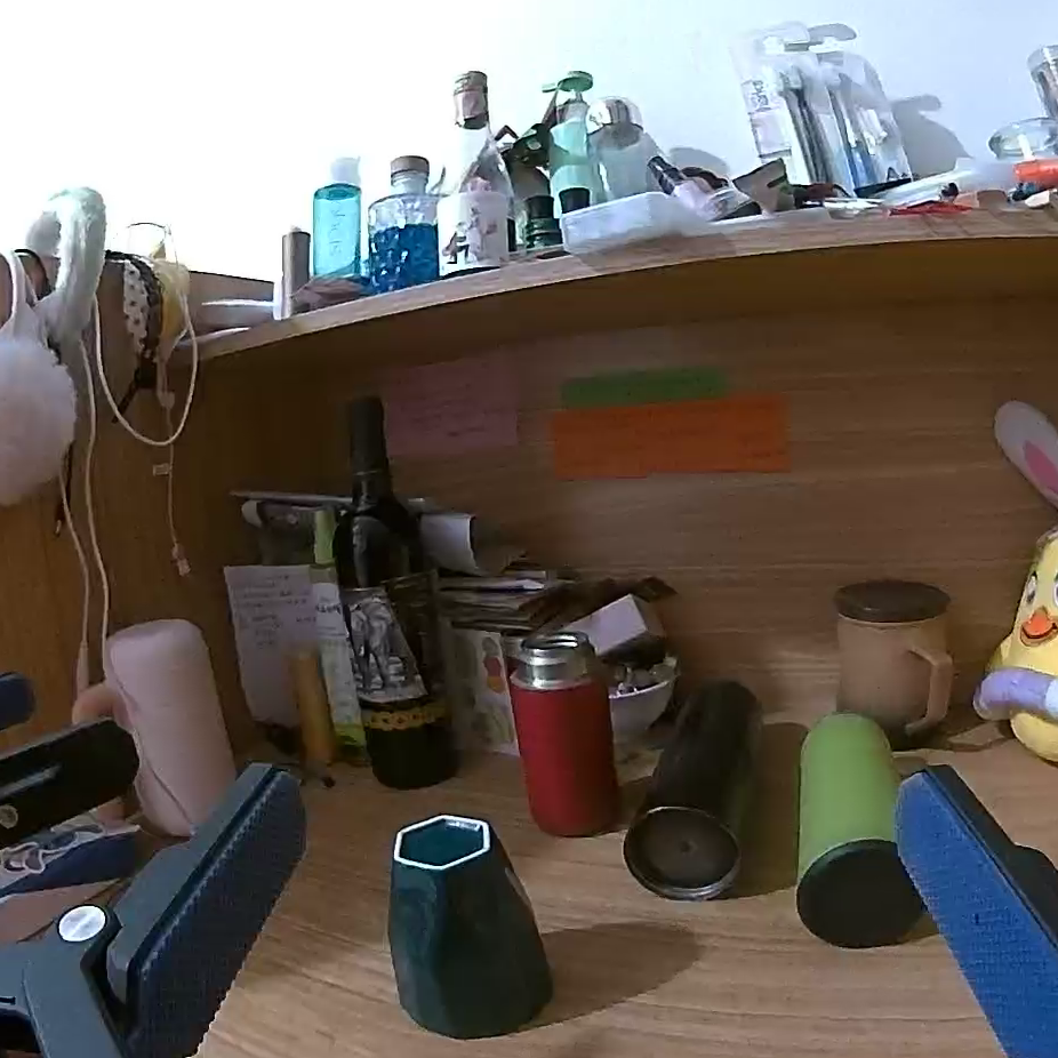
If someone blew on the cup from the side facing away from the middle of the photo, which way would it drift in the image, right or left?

left

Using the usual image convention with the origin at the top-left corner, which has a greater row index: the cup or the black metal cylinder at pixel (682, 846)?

the black metal cylinder

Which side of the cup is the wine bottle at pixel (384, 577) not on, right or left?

right

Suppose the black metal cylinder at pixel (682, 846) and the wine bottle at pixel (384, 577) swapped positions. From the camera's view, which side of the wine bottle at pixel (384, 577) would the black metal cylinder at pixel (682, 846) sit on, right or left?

left

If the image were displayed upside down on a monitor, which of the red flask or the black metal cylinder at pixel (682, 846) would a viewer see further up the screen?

the black metal cylinder

